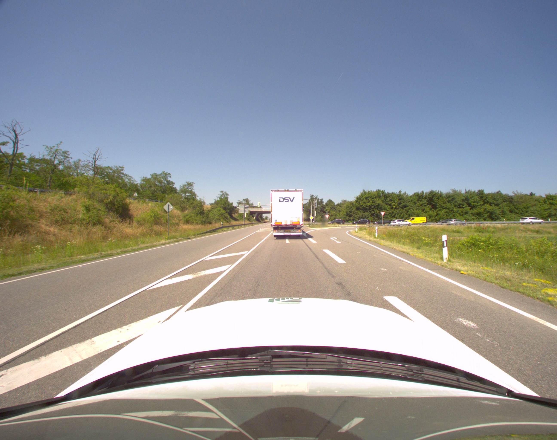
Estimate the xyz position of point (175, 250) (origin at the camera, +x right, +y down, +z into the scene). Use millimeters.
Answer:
(-5485, 1621, 10688)

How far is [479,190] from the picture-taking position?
2536 inches

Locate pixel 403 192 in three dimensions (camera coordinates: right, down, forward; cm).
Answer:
(3823, -823, 6607)

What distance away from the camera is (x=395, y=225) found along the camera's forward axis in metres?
40.5

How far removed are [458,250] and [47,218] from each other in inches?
976

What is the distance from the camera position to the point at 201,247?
1199cm

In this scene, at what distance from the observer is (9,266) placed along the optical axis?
24.5 ft

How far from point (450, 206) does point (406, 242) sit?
196ft

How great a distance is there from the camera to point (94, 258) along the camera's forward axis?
28.5 ft

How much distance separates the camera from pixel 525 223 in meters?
46.2

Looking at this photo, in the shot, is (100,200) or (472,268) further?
(100,200)

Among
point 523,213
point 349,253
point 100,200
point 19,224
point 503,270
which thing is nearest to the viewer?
point 503,270

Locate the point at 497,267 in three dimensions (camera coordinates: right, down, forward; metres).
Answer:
(7.34, 1.64, 7.11)

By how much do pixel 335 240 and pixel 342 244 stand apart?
2651 mm

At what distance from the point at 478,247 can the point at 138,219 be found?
2557cm

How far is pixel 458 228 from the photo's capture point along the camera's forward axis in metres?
40.2

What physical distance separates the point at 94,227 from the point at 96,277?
1240 cm

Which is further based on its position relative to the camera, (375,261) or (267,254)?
(267,254)

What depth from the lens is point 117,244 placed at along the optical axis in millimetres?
13132

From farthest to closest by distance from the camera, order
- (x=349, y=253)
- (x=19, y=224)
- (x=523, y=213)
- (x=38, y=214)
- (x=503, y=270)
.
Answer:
1. (x=523, y=213)
2. (x=38, y=214)
3. (x=19, y=224)
4. (x=349, y=253)
5. (x=503, y=270)

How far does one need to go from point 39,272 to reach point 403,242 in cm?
1803

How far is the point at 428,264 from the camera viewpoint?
6.91m

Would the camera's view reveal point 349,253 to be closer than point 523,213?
Yes
